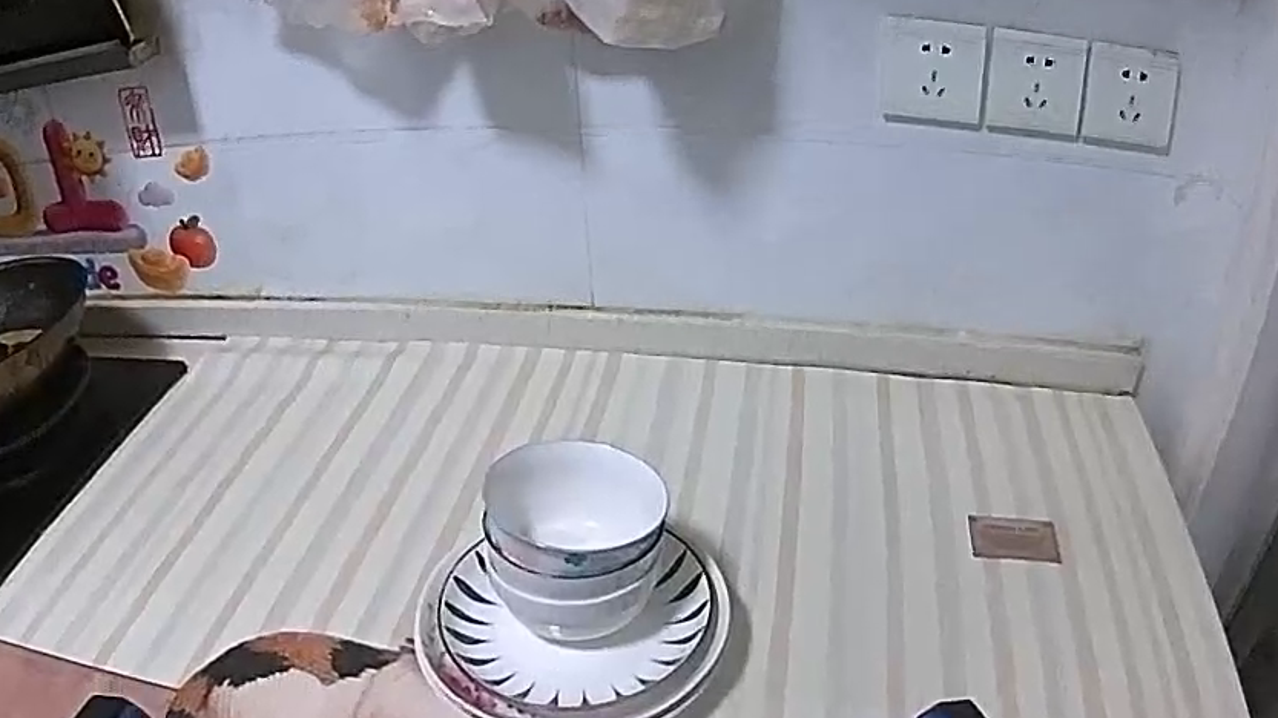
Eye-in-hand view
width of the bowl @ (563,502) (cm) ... 11.4
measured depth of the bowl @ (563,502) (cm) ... 62.6
